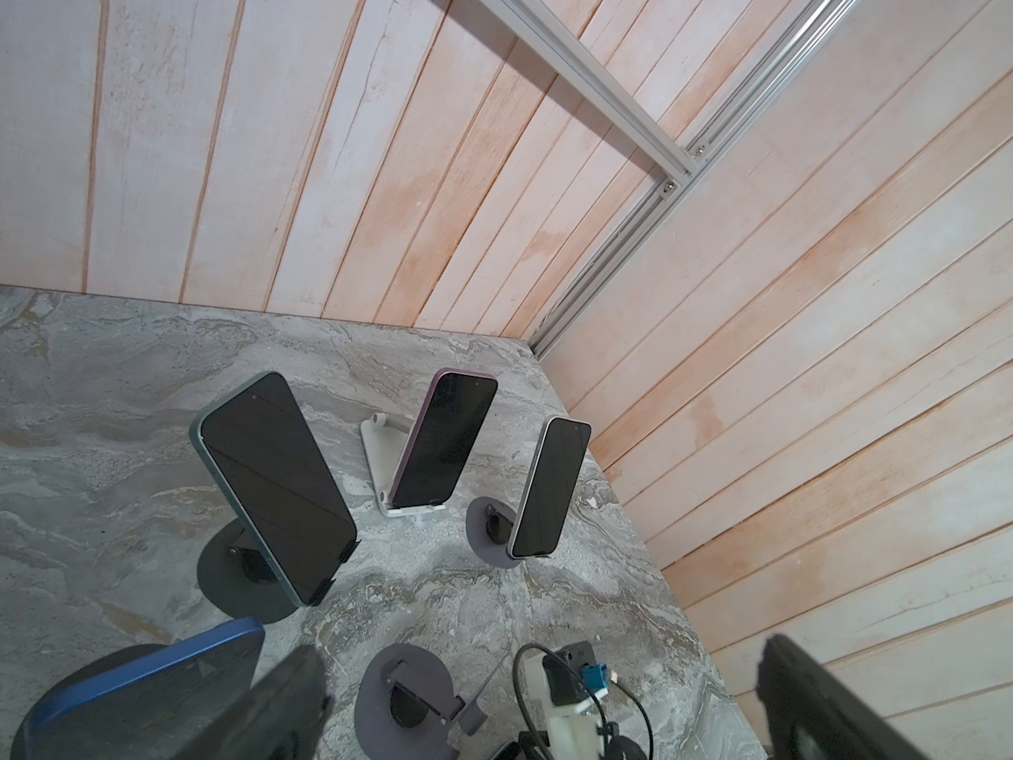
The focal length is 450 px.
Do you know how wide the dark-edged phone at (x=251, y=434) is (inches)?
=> approximately 2.7 inches
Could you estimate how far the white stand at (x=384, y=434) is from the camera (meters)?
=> approximately 0.493 meters
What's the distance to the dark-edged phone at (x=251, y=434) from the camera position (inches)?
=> approximately 10.9 inches
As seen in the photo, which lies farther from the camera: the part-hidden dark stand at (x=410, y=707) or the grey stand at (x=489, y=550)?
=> the grey stand
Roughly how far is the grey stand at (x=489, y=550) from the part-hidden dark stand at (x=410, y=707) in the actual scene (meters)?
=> approximately 0.170 meters
